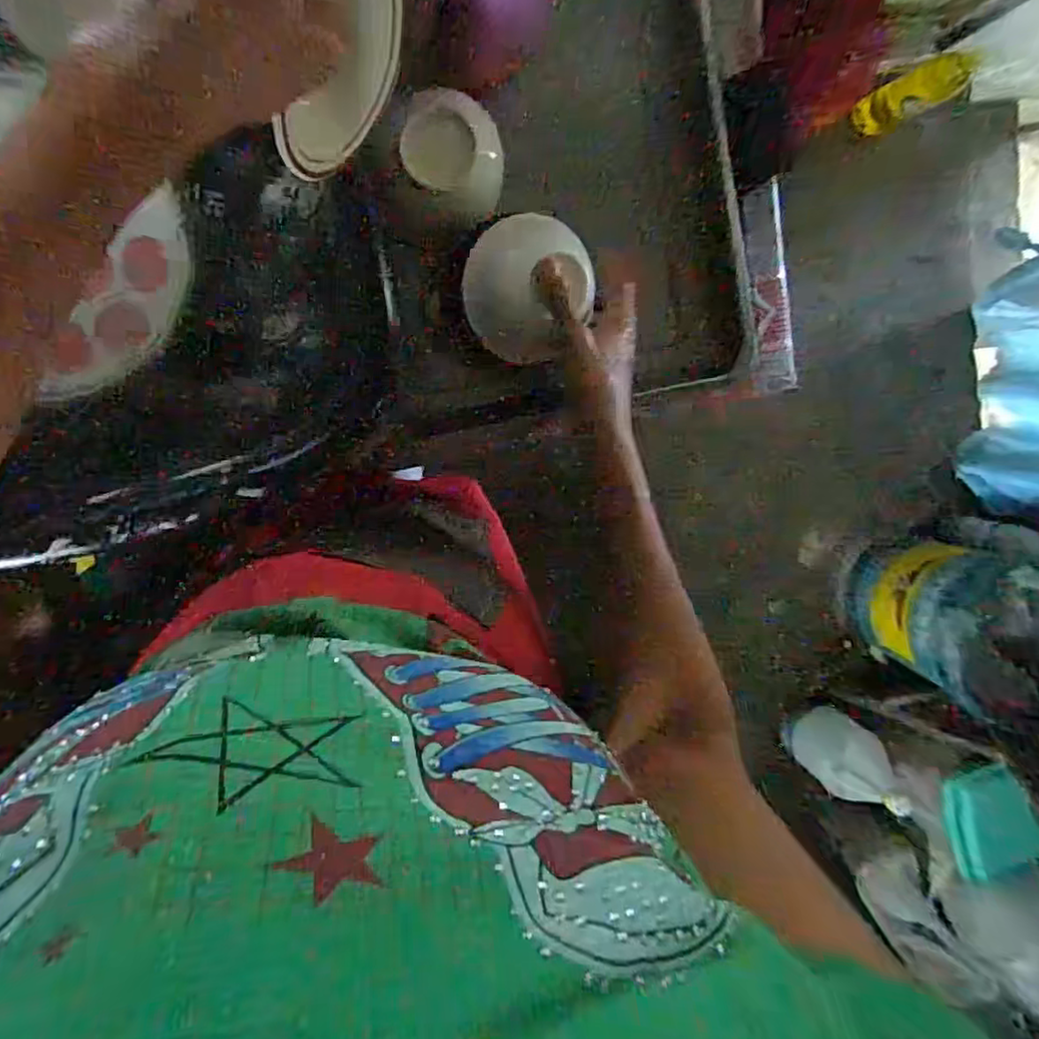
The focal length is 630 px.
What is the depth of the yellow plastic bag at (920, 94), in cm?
132.3
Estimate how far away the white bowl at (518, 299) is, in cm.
46.2
